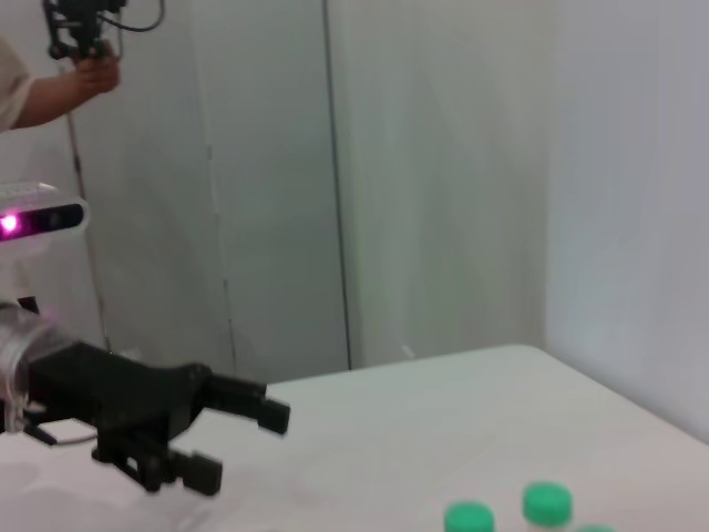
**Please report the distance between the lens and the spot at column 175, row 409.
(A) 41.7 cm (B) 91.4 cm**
(A) 41.7 cm

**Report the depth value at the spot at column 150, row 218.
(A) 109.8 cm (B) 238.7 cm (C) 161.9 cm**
(C) 161.9 cm

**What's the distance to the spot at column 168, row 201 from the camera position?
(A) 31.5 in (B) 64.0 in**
(B) 64.0 in

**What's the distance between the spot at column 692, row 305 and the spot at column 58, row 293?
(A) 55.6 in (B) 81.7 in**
(A) 55.6 in

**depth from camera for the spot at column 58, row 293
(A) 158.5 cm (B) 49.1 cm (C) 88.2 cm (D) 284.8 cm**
(A) 158.5 cm

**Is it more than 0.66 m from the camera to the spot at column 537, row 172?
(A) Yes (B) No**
(A) Yes

